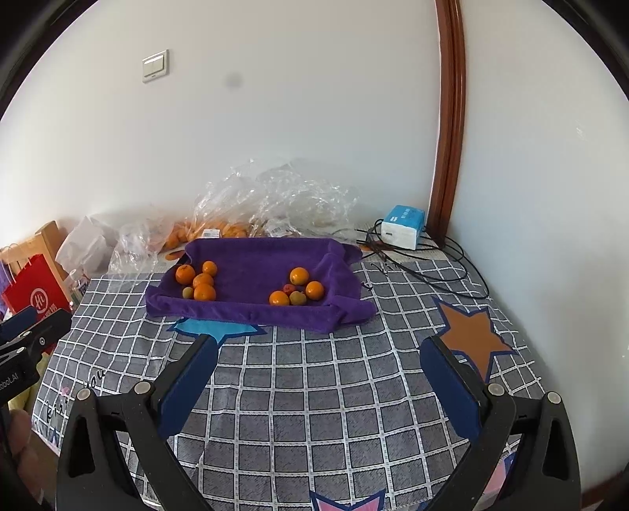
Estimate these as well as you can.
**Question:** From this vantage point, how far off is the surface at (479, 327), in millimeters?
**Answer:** Approximately 342 mm.

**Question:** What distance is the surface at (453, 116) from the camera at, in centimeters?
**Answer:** Approximately 48.3 cm.

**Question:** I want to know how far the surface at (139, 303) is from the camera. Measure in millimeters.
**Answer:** Approximately 388 mm.

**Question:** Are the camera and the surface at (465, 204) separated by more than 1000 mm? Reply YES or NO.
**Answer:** NO.

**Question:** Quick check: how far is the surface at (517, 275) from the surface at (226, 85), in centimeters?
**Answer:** Approximately 79.8 cm.

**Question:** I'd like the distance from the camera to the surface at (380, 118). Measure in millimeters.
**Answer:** Approximately 529 mm.

